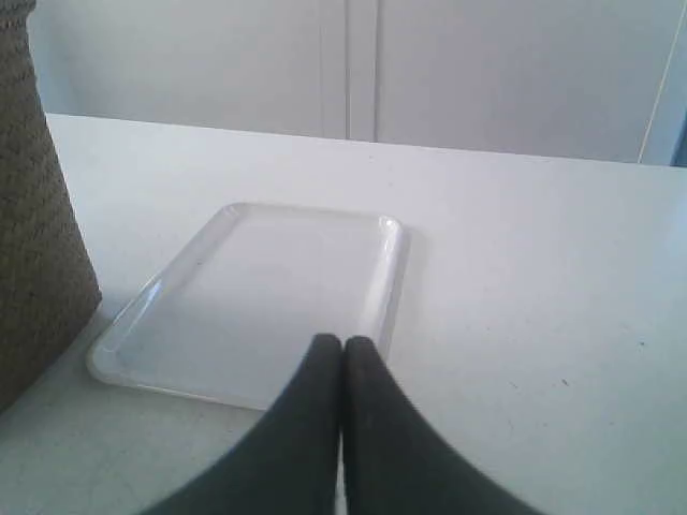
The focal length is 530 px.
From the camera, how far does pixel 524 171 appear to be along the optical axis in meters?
0.634

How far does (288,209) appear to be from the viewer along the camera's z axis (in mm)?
569

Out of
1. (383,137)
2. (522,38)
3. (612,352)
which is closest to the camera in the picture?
(612,352)

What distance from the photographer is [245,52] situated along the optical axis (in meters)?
0.907

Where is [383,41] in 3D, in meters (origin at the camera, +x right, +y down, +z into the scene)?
(0.065, -0.307, 0.850)

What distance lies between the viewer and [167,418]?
1.077 feet

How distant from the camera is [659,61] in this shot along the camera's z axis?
755 millimetres

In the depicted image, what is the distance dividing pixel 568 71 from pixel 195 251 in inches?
24.20

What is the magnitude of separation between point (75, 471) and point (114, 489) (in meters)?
0.029

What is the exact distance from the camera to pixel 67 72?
3.417 ft

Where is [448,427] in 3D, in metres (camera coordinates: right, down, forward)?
(0.062, 0.115, 0.314)

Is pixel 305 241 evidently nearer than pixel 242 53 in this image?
Yes

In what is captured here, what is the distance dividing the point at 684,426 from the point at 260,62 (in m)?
0.798

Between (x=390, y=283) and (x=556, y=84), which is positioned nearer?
(x=390, y=283)

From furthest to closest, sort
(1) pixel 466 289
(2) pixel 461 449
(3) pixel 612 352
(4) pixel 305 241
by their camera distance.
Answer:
(4) pixel 305 241 → (1) pixel 466 289 → (3) pixel 612 352 → (2) pixel 461 449

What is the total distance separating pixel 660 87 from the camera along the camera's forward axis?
2.541 feet

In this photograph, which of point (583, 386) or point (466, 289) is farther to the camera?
point (466, 289)

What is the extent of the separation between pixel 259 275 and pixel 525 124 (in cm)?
57.4

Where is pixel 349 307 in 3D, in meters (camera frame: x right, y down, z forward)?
(0.005, 0.059, 0.419)

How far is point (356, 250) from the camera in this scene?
49.3 centimetres

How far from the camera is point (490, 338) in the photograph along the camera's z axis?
38.0 cm

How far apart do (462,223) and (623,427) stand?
0.254m

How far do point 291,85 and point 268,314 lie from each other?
59.2 cm
